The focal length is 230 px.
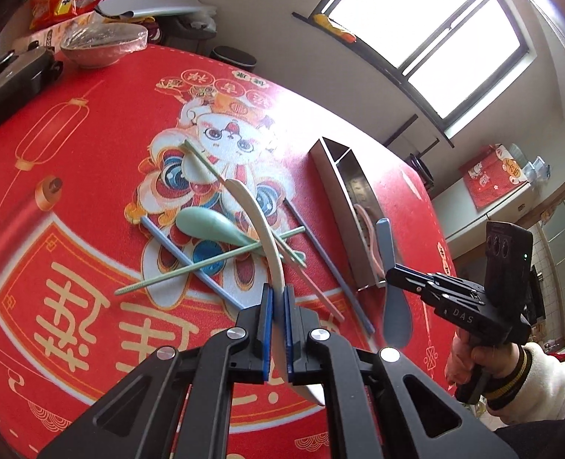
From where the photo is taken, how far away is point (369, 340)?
10.54 inches

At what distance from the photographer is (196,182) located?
0.251 meters

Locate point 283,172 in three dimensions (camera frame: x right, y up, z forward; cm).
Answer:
(0.1, 8.7, 33.9)

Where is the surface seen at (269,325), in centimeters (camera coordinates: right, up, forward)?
(-0.5, -3.9, 8.6)

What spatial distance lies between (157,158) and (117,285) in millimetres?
159

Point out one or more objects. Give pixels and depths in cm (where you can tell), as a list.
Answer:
- green spoon (208, 227): 21.5 cm
- black appliance (16, 77)
- white spoon (258, 221): 12.9 cm
- covered bowl (103, 44)

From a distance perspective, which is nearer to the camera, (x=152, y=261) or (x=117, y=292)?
(x=117, y=292)

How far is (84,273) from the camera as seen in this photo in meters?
0.142

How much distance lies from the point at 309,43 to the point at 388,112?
2.269 ft

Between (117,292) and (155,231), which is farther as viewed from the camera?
(155,231)

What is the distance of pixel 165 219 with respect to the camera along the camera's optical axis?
21.1 centimetres

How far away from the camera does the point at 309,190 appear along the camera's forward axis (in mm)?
351

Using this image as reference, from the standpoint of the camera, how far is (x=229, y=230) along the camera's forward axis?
0.742ft

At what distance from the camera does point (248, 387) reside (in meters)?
0.172

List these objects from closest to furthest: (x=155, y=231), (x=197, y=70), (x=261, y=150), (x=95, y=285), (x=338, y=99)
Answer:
(x=95, y=285), (x=155, y=231), (x=261, y=150), (x=197, y=70), (x=338, y=99)

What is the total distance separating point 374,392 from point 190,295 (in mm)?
175

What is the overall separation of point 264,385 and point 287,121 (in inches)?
17.59

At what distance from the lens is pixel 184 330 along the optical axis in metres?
0.171
